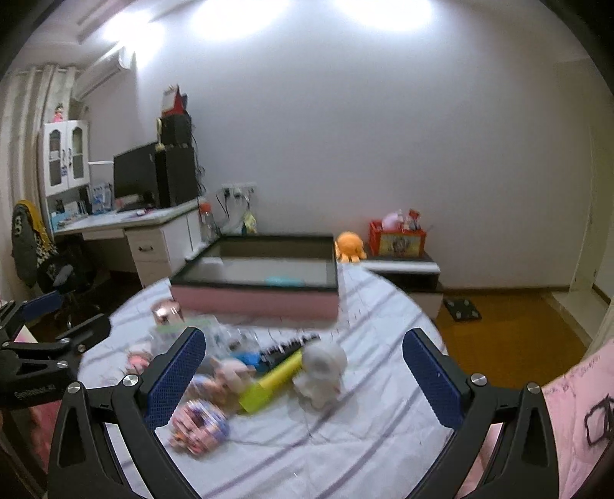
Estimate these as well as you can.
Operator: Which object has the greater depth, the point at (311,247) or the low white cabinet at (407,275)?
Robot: The low white cabinet at (407,275)
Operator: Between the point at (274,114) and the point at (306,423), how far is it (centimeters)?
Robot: 149.6 centimeters
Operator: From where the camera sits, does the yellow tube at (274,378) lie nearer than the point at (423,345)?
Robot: No
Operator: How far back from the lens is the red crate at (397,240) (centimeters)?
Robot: 126.5 centimeters
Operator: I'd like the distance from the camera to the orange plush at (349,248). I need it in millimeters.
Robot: 1227 millimeters
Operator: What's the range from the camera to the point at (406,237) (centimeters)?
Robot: 125.2 centimeters
